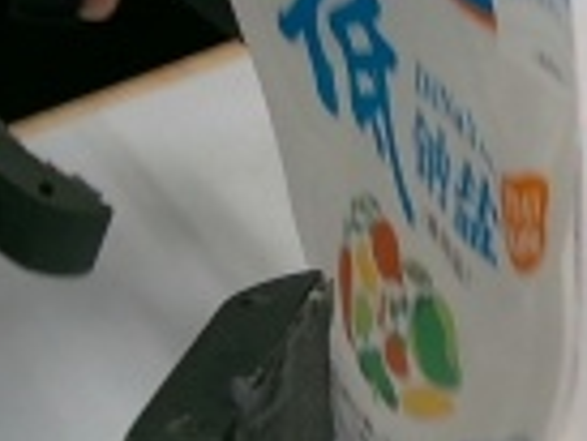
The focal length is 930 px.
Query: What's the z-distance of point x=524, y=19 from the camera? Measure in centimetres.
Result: 13.6
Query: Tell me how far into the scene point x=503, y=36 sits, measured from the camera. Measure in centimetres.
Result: 13.7
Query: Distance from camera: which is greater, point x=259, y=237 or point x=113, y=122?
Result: point x=113, y=122
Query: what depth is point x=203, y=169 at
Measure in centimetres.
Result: 35.9
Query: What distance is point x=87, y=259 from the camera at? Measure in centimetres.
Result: 20.5
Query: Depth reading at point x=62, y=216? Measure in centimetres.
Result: 19.9
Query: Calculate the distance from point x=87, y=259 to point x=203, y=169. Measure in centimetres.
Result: 15.7
